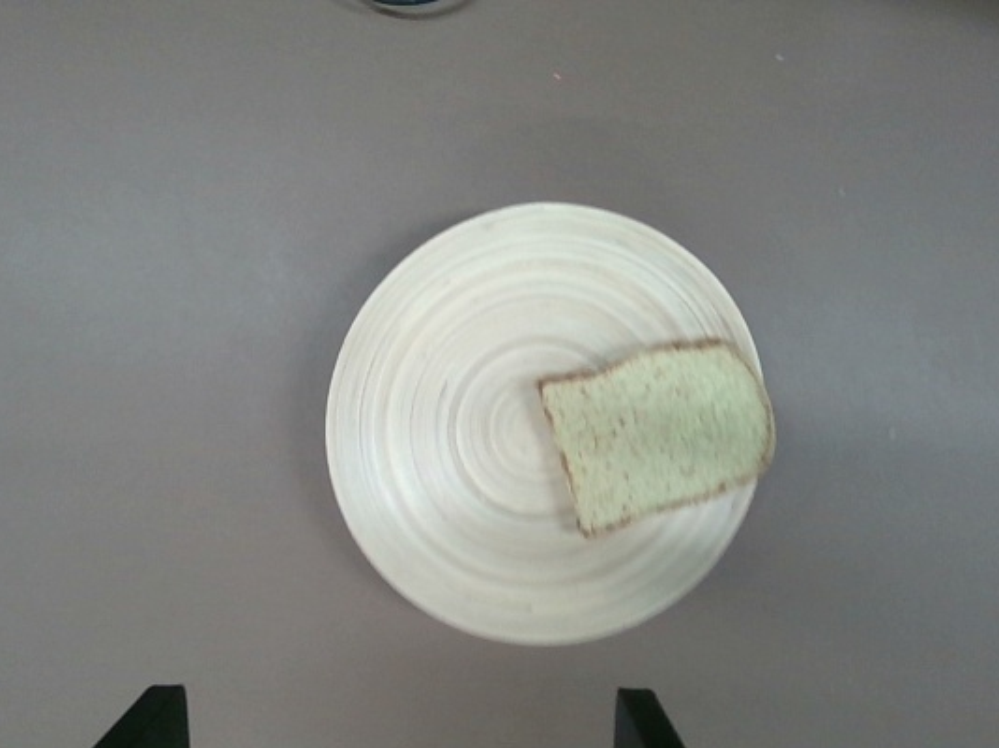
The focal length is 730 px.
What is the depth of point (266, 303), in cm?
51.7
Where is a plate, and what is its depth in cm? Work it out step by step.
Location: (463, 432)
Endpoints: (534, 643), (547, 202)
Size in the image = √((547 − 534)² + (643 − 202)²) = 441 px
Physical size ≈ 31.1 cm
Distance = focal length × physical size ÷ size in the image = 730 × 31.1 ÷ 441 = 51.5 cm
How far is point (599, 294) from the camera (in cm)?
49.9
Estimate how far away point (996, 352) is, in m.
0.54
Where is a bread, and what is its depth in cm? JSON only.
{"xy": [661, 436], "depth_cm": 49.6}
